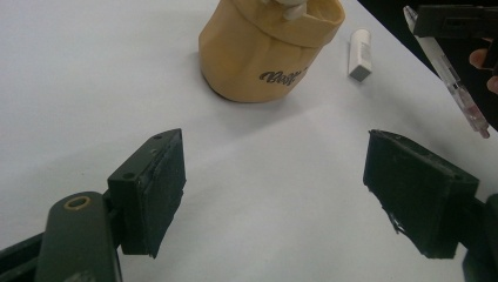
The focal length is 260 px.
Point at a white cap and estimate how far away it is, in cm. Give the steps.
Location: (359, 54)
Opposite edges: (349, 55), (370, 55)
Size in pixels = 370 - 349 = 21 px
True size ≈ 2.4 cm
Depth = focal length · true size / size in pixels = 260 · 2.4 / 21 = 29.7 cm
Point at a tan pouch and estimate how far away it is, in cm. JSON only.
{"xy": [267, 49], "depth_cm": 15.4}
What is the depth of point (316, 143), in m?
0.207
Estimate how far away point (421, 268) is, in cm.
18.1
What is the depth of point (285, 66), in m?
0.168
